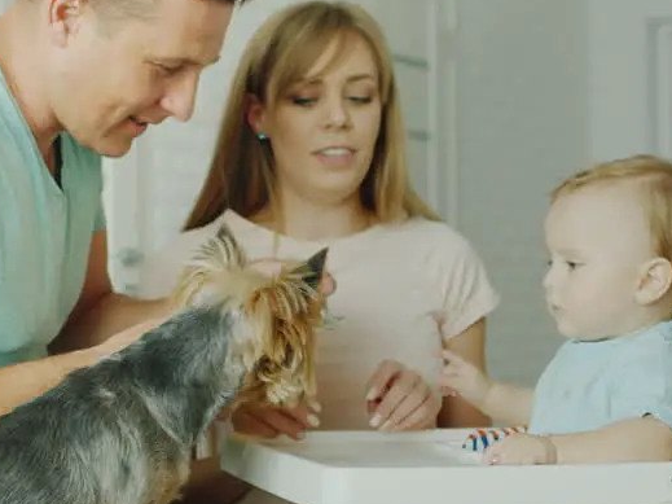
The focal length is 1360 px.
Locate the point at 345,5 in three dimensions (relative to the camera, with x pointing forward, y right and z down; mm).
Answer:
(2431, 15, -437)

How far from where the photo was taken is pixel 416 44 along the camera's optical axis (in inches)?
232

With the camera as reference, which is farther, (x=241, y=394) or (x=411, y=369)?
(x=411, y=369)

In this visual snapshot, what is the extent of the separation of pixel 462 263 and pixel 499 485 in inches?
42.6

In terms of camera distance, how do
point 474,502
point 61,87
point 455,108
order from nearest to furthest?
point 474,502 → point 61,87 → point 455,108

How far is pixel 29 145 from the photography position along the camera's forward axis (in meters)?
1.56

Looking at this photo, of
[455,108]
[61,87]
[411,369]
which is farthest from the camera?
[455,108]

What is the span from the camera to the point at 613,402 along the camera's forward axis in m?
1.67

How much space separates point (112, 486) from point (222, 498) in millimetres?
837

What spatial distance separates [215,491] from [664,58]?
17.7 feet

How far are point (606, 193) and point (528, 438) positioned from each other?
422 millimetres

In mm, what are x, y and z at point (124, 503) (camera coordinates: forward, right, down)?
(1376, -215, 257)

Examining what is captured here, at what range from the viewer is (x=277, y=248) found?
2.34 meters

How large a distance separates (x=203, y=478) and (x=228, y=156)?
64 centimetres

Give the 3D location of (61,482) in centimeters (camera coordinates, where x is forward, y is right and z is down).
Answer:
(134, -27, 23)

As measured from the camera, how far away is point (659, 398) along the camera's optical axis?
162 cm

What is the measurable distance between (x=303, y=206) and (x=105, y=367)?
3.28 ft

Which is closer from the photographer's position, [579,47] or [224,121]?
[224,121]

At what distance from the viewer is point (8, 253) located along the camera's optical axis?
1.50 m

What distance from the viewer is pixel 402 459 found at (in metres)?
1.72

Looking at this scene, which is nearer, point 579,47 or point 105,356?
point 105,356

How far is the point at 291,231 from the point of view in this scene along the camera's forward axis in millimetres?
2384

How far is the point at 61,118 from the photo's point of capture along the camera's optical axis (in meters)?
1.60
